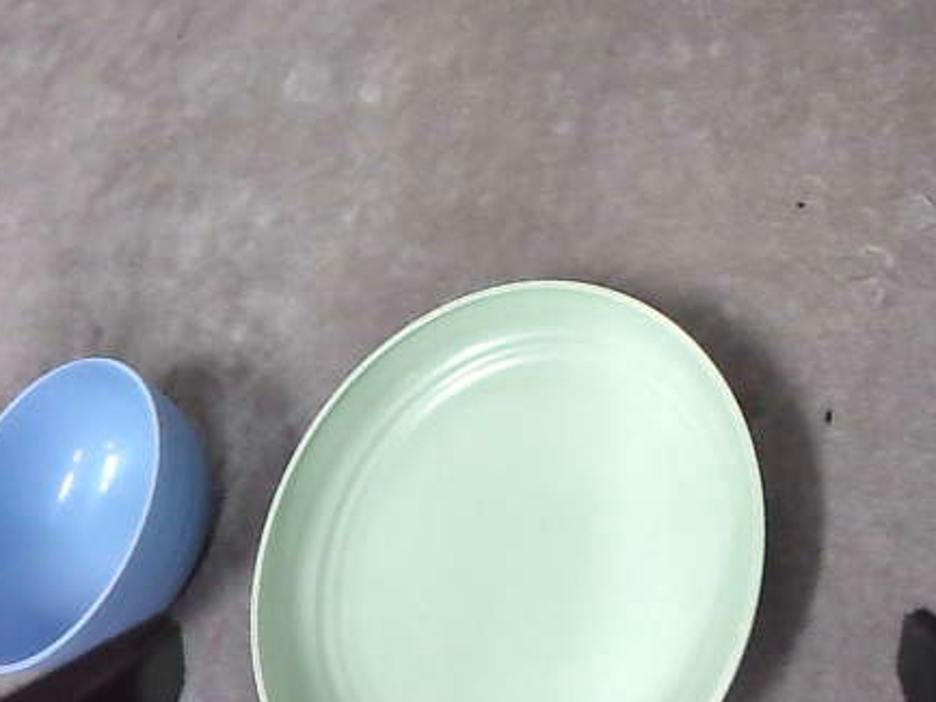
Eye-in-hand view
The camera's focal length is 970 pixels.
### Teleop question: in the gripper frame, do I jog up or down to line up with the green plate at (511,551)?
It's down in the gripper's frame.

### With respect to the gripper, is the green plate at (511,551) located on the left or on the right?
The green plate at (511,551)? left.

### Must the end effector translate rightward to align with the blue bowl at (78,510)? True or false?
False.

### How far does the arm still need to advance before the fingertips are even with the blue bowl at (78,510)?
0.311 m in the pointing direction.

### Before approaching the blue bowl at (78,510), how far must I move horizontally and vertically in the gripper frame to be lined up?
Go 0.218 m left and 0.140 m down.

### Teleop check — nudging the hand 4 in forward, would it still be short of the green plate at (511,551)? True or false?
True.

